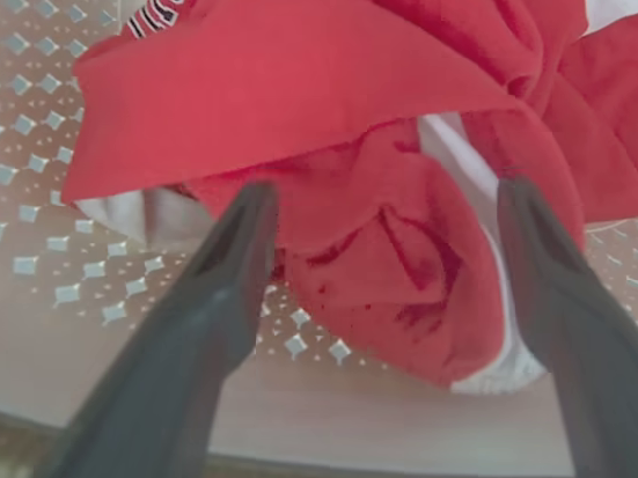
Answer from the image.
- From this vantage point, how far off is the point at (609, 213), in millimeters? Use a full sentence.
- In camera coordinates, the point at (609, 213) has a depth of 247 millimeters.
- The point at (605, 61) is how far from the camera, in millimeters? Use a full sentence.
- The distance between the lens and the point at (605, 61) is 233 millimeters.
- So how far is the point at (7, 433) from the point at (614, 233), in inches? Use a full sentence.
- The straight-line distance between the point at (7, 433) and the point at (614, 233) is 9 inches.
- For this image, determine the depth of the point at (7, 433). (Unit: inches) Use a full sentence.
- Relative to the camera, the point at (7, 433) sits at a depth of 5 inches.
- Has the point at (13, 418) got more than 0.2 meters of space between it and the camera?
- No.
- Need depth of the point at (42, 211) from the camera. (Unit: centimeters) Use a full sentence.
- Seen from the camera, the point at (42, 211) lies at a depth of 18 centimeters.
